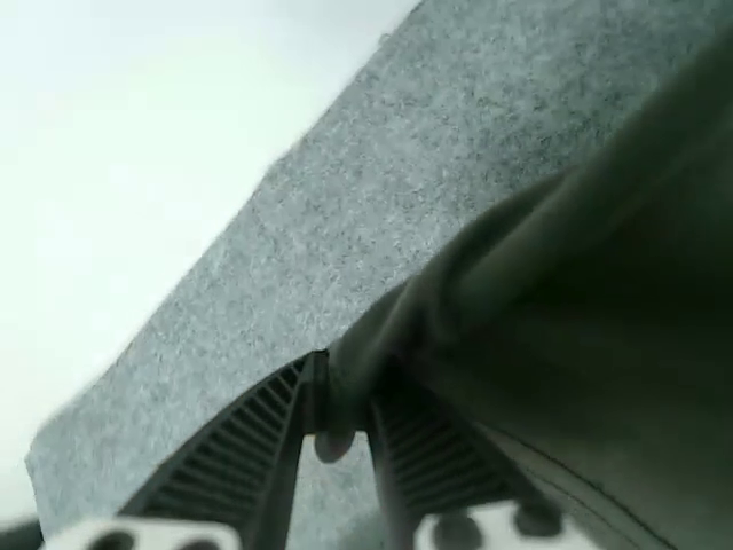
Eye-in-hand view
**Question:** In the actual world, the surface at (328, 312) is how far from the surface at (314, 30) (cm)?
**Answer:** roughly 16.6 centimeters

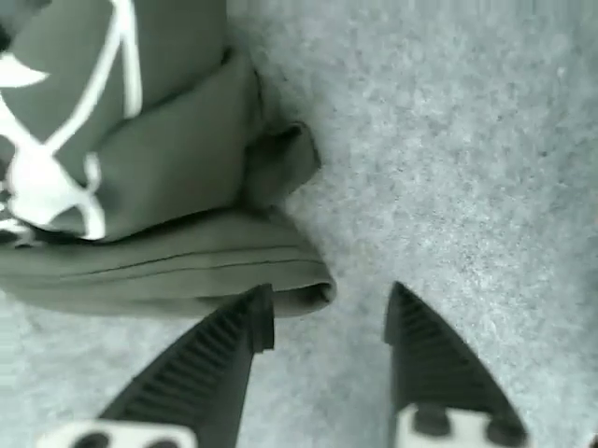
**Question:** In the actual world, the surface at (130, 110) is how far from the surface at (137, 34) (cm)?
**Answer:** roughly 2.3 centimeters

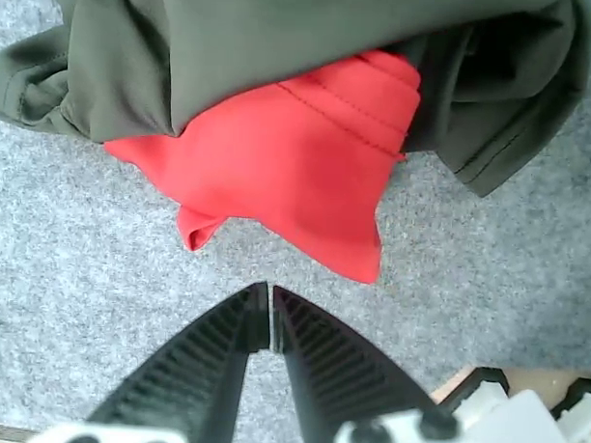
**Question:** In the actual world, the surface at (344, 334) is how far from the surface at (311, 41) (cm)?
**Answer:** roughly 8.1 centimeters

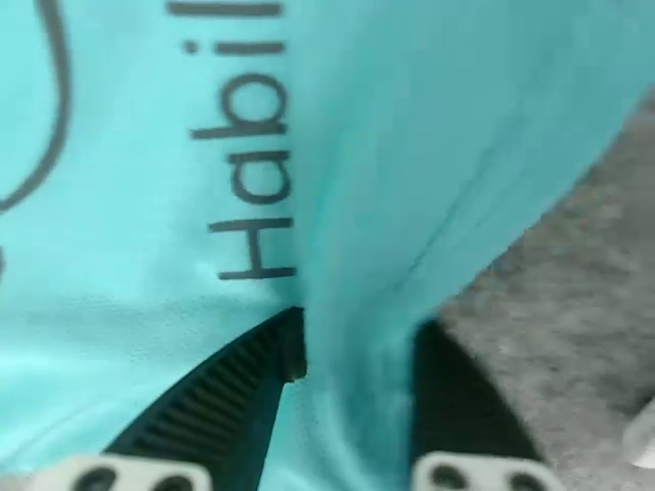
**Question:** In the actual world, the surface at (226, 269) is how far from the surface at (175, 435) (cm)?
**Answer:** roughly 4.0 centimeters

